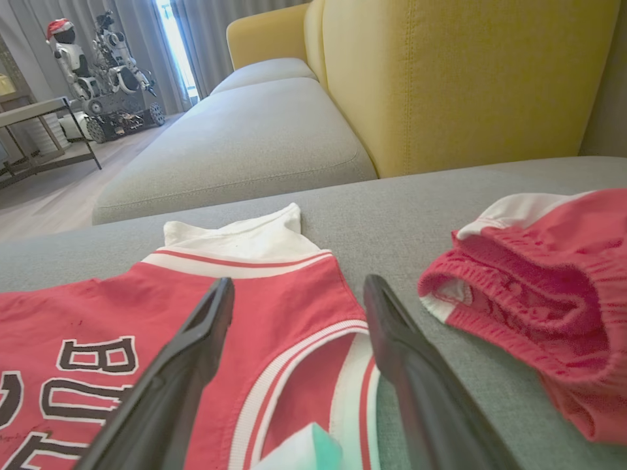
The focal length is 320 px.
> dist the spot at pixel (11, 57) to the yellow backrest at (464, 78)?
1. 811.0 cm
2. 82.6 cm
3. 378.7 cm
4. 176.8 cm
3
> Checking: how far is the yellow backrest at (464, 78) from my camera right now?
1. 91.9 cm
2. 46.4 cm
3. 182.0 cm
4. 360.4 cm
2
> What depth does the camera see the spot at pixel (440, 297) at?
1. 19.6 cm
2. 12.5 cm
1
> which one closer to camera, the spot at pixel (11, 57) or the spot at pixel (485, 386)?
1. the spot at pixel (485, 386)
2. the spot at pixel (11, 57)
1
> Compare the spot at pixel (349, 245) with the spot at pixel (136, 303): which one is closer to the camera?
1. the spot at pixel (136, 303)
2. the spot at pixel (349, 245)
1
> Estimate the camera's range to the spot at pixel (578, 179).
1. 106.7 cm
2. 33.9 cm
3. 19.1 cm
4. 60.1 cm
2
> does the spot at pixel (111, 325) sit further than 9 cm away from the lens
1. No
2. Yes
2
